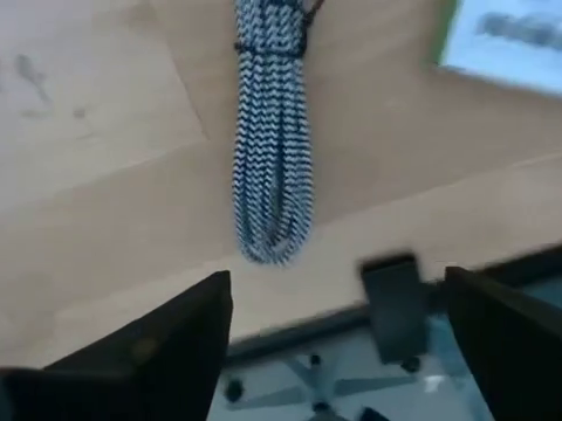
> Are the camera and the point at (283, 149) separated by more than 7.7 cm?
yep
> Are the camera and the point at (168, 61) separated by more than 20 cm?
nope
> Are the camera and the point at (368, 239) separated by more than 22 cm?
nope
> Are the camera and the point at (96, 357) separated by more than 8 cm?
nope
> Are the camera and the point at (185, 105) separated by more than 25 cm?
nope
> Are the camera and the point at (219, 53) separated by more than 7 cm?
yep
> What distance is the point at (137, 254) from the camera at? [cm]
14.9 cm
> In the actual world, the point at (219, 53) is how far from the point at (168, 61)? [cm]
1.6 cm
